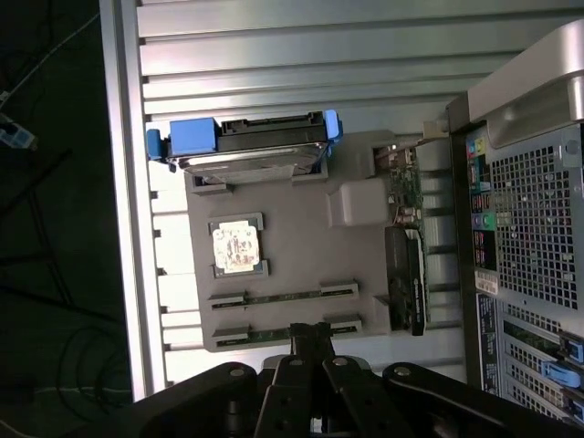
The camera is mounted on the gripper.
Now find how far the spot at pixel x=43, y=238 is from the spot at pixel x=42, y=333. Report lengths in mm.
Answer: 323
How far from the camera would you say the spot at pixel x=42, y=333 is? Report lengths in mm.
Answer: 1202
What's the camera depth reading for the spot at pixel x=19, y=235? Report lengths in mm.
Answer: 1186
I'd like the distance from the camera to the spot at pixel x=398, y=94. Report lengths in mm.
Answer: 374
Which one is deeper in the image, the spot at pixel x=43, y=238 or the spot at pixel x=363, y=310?
Answer: spot at pixel x=43, y=238
Can you tell how far the spot at pixel x=340, y=29 is from the camera? Report lengths in mm.
Answer: 371
What's the z-distance of the spot at pixel x=156, y=125 from the camera? Report lengths in mm.
Answer: 370
